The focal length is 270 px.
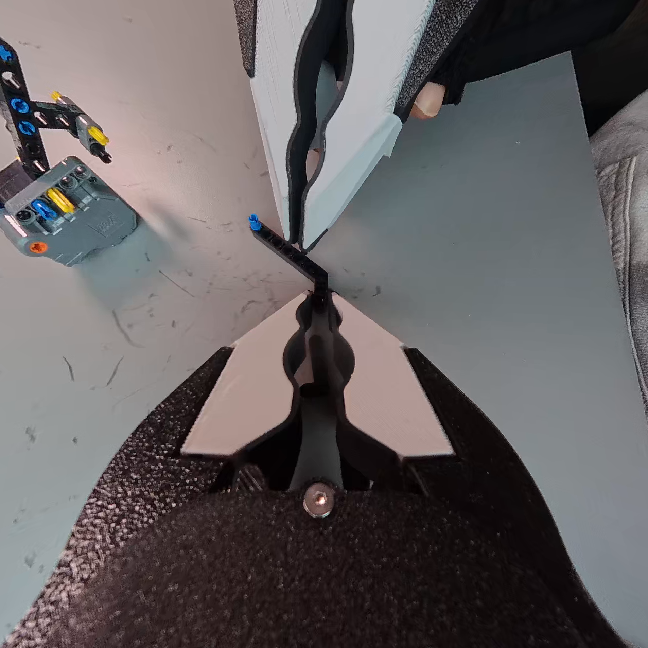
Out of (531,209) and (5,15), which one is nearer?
(531,209)

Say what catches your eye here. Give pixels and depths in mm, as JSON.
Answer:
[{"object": "grey lego block", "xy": [79, 224], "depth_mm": 137}]

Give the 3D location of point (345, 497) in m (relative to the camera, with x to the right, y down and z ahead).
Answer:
(0.004, 0.033, 0.052)

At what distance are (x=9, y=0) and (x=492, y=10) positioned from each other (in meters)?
0.345

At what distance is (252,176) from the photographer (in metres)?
0.172

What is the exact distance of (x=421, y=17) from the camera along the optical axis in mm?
82

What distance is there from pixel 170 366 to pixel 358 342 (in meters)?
0.108

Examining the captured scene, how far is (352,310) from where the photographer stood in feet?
0.384

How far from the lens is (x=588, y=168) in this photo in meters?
0.172

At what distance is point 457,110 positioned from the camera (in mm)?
182

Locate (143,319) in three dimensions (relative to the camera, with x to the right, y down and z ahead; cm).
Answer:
(-10.1, -0.3, 15.2)

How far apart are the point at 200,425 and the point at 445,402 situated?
0.216 feet

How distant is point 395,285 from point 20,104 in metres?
0.180

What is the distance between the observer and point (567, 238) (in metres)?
0.162

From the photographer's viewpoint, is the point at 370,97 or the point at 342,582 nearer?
the point at 342,582

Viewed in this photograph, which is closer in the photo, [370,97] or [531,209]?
[370,97]

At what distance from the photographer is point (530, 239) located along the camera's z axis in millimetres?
163

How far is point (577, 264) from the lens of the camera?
0.159m
